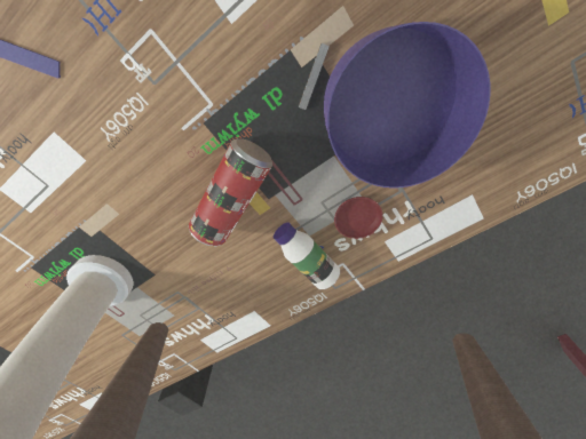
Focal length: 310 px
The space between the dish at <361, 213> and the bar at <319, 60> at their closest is 4.9 in.
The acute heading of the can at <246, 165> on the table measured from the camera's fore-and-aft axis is 31 degrees.
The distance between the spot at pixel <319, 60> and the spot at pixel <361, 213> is 7.7 in.
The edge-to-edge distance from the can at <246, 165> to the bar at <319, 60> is 2.5 in.
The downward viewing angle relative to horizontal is 59 degrees.
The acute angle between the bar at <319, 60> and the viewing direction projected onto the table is 19 degrees.
